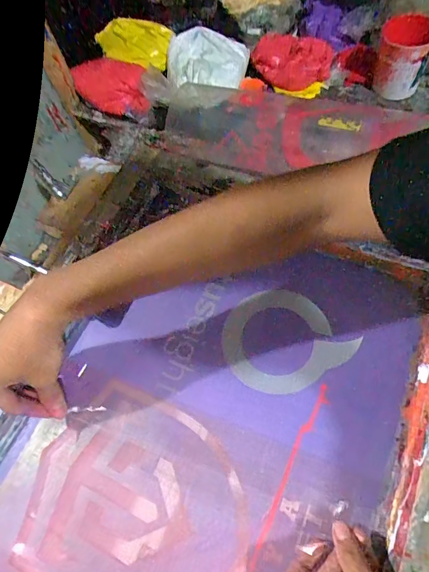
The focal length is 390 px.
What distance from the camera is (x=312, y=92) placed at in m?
0.620

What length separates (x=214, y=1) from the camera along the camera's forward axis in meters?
0.718

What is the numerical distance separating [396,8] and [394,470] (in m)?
0.681

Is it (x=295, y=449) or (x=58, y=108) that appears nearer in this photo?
(x=295, y=449)

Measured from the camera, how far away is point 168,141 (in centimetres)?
62.4

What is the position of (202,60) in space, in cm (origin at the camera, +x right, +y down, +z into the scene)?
(-2.0, -37.6, 64.4)

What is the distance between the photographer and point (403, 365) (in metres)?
0.402

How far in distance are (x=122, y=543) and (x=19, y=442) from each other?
6.07 inches

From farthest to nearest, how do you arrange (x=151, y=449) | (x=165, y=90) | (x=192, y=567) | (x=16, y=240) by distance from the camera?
1. (x=16, y=240)
2. (x=165, y=90)
3. (x=151, y=449)
4. (x=192, y=567)

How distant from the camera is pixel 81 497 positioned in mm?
387

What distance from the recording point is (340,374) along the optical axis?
40.5 cm

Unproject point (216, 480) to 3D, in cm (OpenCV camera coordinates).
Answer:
(0.2, 19.0, 37.6)

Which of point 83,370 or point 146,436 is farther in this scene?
point 83,370

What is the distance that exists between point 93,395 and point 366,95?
0.586 m

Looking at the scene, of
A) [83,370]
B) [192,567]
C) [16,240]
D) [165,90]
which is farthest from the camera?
[16,240]

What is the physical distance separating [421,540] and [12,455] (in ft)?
1.292

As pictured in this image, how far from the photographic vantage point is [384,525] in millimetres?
339

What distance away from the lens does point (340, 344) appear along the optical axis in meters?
0.417

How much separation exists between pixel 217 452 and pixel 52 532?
7.00 inches

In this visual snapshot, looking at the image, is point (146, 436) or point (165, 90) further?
point (165, 90)

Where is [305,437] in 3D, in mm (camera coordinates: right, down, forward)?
(90, 150, 383)

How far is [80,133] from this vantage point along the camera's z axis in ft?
2.378

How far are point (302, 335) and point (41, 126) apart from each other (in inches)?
21.86
